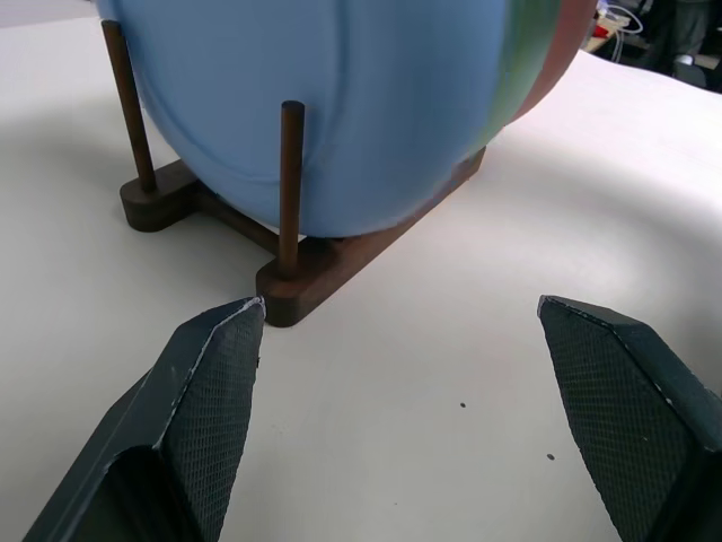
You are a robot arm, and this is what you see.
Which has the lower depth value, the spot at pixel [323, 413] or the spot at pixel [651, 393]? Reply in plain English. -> The spot at pixel [651, 393] is in front.
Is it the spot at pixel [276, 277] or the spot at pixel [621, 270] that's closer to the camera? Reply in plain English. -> The spot at pixel [276, 277], I think.
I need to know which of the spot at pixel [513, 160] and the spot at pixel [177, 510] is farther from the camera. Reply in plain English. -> The more distant is the spot at pixel [513, 160].
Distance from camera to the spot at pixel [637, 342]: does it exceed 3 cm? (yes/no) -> Yes.
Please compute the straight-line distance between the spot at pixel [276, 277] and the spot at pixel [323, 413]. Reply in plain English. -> It's about 6.8 cm.
